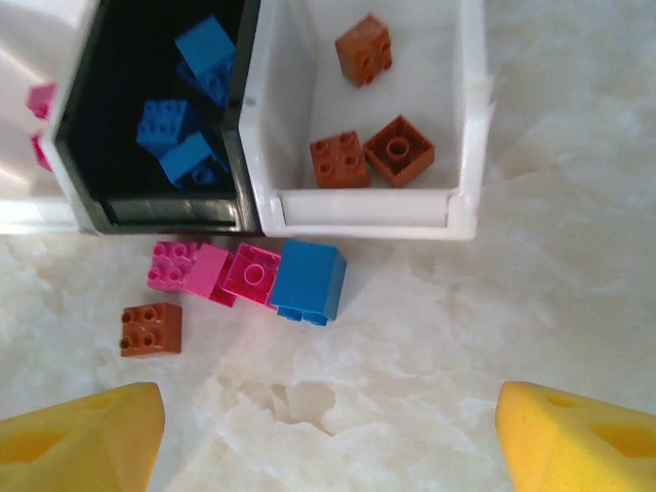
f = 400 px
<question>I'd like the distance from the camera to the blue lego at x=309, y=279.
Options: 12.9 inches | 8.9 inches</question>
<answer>8.9 inches</answer>
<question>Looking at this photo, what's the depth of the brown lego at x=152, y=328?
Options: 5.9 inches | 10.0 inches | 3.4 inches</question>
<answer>10.0 inches</answer>
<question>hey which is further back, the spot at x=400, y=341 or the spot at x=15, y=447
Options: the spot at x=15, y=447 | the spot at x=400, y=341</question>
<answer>the spot at x=400, y=341</answer>
